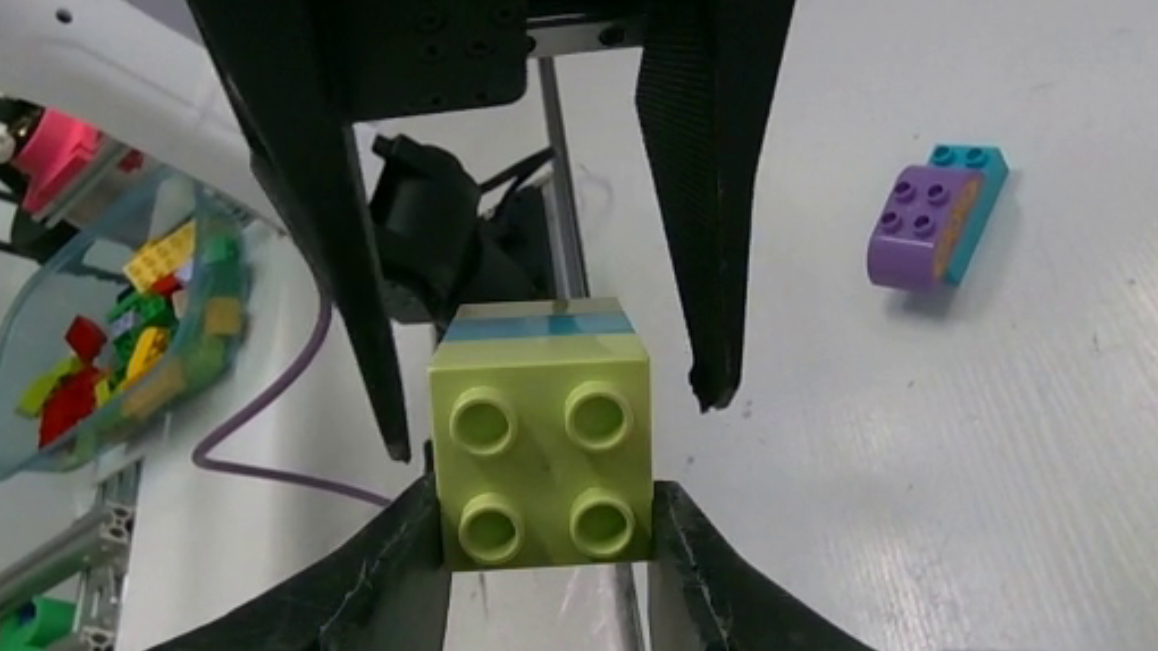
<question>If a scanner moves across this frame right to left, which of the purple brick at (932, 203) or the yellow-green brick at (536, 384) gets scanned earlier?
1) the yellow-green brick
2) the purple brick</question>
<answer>2)</answer>
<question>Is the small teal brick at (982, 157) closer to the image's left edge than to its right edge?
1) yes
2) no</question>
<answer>2)</answer>
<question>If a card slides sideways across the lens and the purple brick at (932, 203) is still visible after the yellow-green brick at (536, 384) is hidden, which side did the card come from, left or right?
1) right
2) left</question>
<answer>2)</answer>
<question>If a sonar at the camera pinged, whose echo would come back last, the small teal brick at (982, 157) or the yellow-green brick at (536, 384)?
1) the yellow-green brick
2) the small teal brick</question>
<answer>2)</answer>
